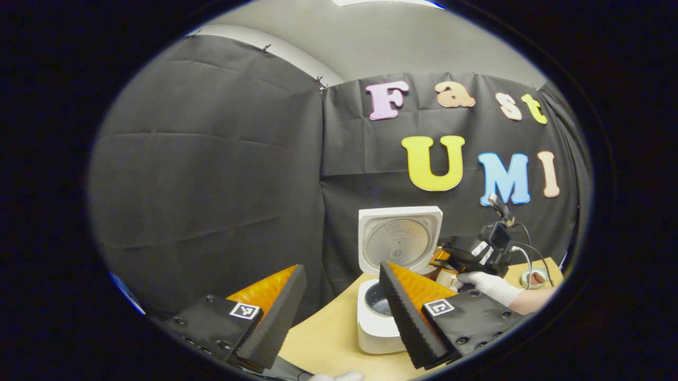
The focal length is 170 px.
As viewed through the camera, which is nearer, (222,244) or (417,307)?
(417,307)

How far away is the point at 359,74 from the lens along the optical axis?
2315mm

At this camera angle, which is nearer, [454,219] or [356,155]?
[454,219]

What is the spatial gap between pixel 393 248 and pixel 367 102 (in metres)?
1.019

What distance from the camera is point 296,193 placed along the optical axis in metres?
0.904

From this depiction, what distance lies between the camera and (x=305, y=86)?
982 millimetres

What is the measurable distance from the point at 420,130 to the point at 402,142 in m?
0.136

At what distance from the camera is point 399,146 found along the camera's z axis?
887 mm

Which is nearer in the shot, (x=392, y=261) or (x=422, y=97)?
(x=392, y=261)

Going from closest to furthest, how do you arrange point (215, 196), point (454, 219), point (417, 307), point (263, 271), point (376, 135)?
point (417, 307)
point (215, 196)
point (263, 271)
point (454, 219)
point (376, 135)

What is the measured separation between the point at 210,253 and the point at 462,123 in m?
1.402

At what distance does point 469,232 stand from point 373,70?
2.943 meters

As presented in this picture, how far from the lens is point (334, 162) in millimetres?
1064

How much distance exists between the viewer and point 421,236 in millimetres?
457

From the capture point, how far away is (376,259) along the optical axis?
19.98 inches

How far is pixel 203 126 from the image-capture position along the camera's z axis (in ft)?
1.445

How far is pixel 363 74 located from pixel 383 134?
2.384 meters

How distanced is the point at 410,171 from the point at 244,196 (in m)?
0.823

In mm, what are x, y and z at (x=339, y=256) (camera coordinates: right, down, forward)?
(0, 482, 1053)

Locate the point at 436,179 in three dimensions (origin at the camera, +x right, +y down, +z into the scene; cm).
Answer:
(51.1, -7.6, 78.4)

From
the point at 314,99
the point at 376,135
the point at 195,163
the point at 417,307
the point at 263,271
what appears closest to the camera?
the point at 417,307

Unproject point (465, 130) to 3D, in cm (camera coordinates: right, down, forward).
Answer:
(70.8, -39.5, 69.3)

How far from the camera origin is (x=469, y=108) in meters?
0.663
